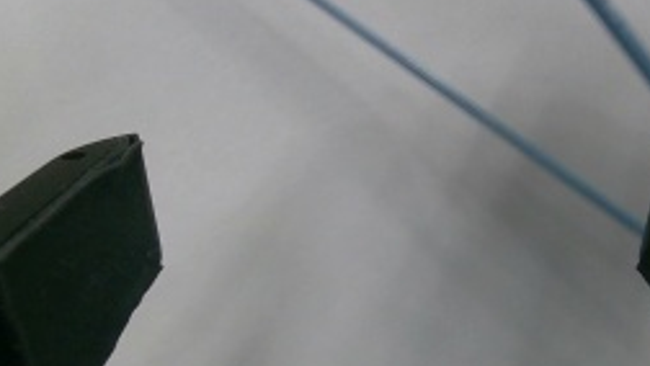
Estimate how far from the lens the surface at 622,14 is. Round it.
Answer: 14 inches
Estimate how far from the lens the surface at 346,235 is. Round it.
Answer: 8 inches
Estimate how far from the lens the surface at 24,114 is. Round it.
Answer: 8 inches
